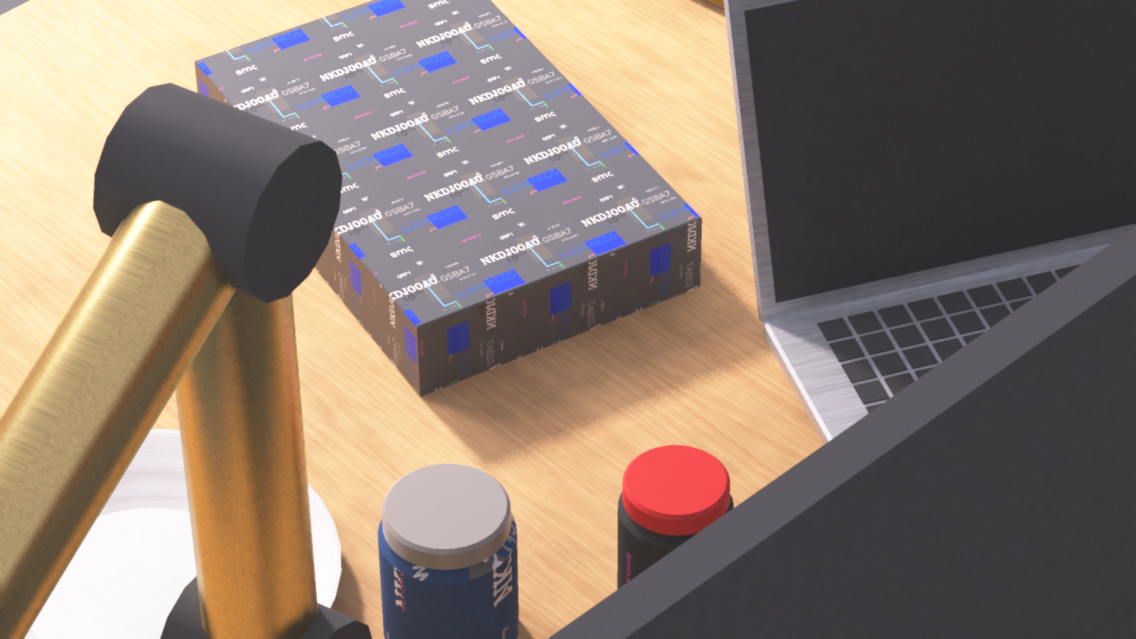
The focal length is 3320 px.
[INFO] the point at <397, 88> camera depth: 2.0 metres
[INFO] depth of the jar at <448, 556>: 1.7 metres
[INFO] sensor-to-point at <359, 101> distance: 2.0 metres
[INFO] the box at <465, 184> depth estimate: 2.0 metres
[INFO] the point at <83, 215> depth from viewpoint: 2.0 metres
